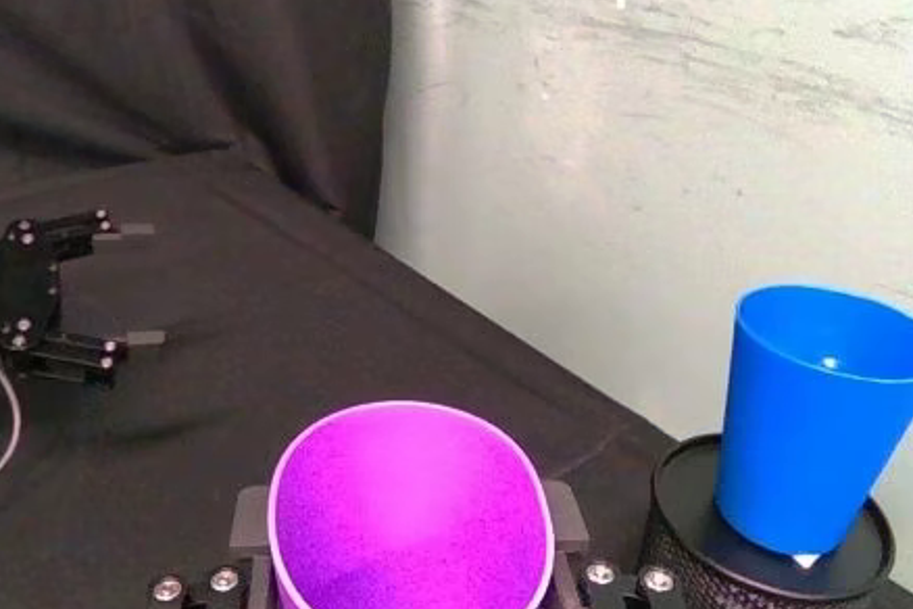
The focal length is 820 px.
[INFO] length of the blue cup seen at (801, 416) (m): 0.094
